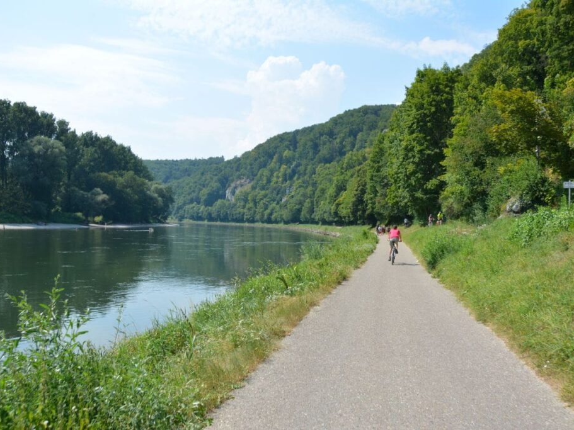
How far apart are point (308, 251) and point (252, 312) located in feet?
48.9

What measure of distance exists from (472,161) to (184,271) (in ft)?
63.6

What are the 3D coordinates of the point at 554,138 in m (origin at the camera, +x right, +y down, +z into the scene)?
(11.02, -3.17, 19.61)

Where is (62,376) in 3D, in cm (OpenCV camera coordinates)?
(-214, 154, 467)

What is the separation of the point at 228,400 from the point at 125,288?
1816cm

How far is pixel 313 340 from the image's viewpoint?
26.2ft

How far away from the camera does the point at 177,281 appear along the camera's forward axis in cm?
2445

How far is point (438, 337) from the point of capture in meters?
8.11

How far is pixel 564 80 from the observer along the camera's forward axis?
28.3m

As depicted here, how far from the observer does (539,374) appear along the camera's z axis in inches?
241

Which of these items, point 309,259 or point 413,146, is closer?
point 309,259

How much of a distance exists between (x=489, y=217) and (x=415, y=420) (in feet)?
76.3

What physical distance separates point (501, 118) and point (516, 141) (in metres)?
6.56

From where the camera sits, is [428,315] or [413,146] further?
[413,146]

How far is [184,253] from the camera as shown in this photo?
133ft

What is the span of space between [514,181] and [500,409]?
19800 millimetres

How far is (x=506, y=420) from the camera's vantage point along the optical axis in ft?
15.5

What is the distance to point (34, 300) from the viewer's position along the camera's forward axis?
717 inches

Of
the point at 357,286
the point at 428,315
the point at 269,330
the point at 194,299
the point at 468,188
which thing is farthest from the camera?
the point at 468,188

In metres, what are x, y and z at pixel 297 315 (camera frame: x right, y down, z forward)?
(0.21, 2.04, 9.80)

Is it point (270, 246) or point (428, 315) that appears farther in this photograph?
point (270, 246)

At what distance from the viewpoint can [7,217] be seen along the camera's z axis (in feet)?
251

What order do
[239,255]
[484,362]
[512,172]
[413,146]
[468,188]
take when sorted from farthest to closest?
[413,146] → [239,255] → [468,188] → [512,172] → [484,362]
